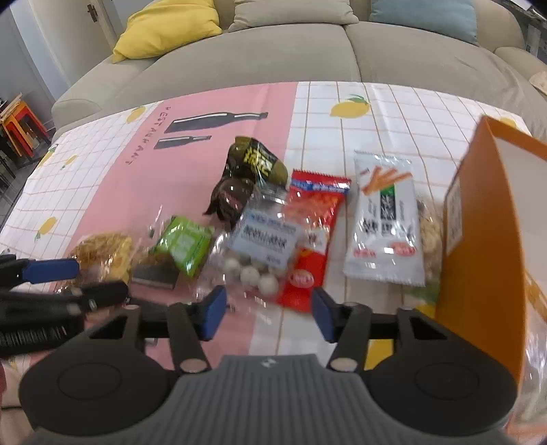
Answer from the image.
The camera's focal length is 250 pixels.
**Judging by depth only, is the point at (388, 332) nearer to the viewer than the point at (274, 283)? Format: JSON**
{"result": true}

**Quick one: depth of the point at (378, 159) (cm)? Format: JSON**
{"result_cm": 23.1}

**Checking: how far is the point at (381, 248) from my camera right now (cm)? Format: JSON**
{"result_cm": 17.8}

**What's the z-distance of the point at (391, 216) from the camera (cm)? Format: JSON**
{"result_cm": 19.1}

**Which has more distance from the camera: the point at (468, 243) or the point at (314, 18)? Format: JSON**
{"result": "point at (314, 18)"}

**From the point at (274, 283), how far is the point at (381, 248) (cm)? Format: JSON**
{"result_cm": 8.7}

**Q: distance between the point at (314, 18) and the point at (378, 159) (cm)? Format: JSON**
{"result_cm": 73.1}

